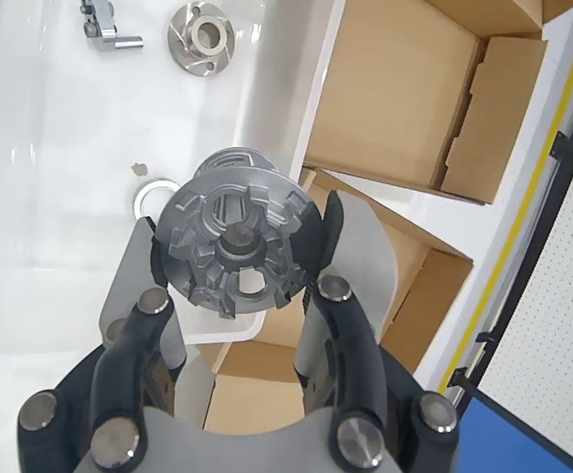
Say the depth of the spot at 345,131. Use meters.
0.36 meters
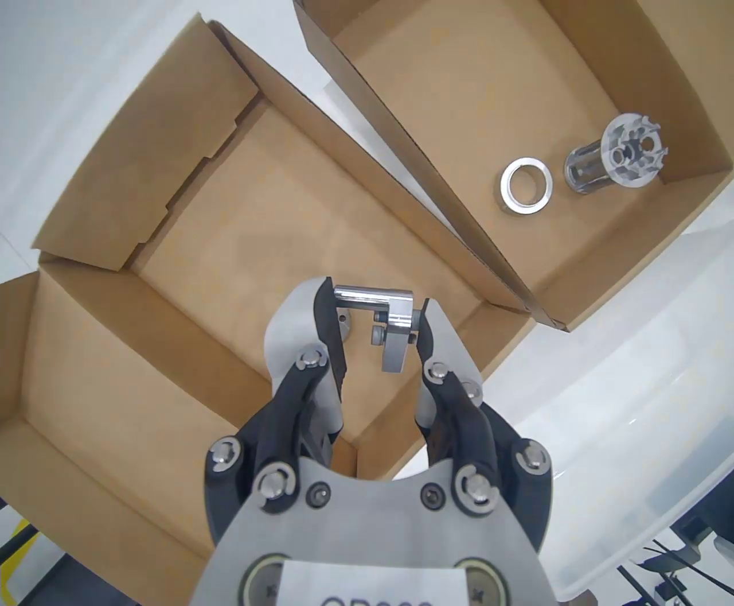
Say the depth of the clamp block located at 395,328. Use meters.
0.13 meters
